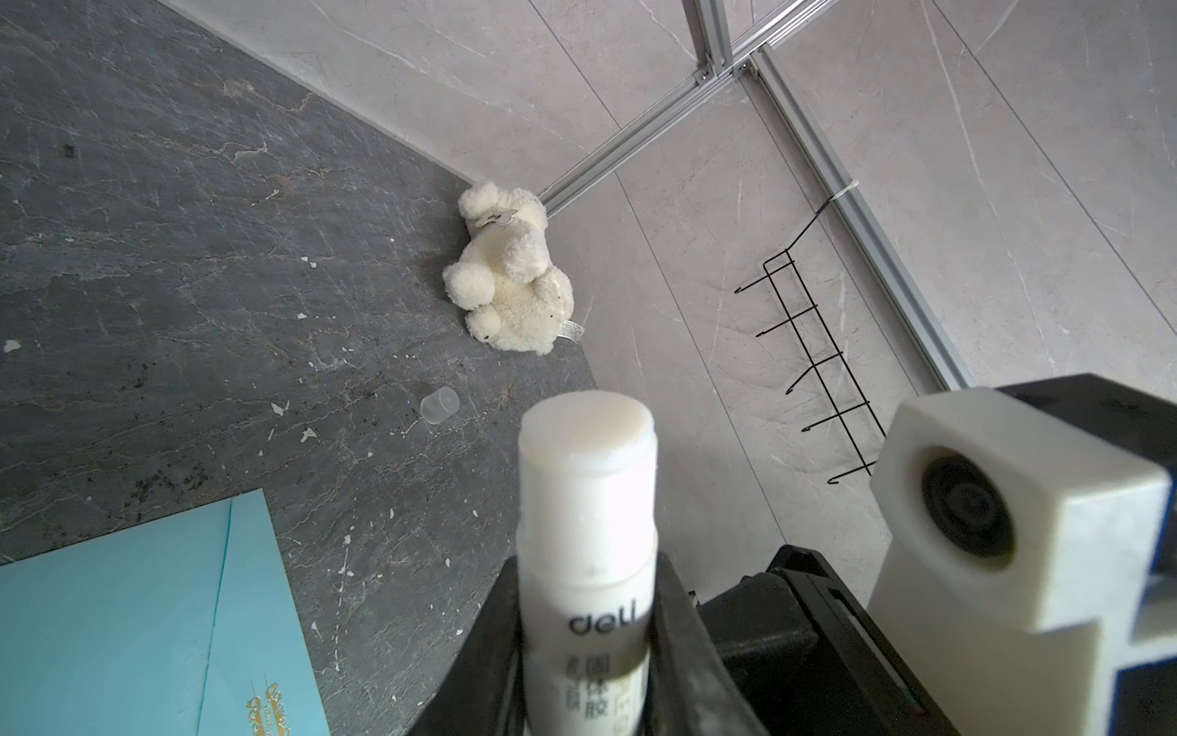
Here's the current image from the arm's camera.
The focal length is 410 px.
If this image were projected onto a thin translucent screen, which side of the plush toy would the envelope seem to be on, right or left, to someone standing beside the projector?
Left
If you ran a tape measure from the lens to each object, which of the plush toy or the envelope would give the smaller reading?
The envelope
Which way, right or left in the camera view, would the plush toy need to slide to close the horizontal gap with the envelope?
Left
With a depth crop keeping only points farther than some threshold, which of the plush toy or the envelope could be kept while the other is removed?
The plush toy
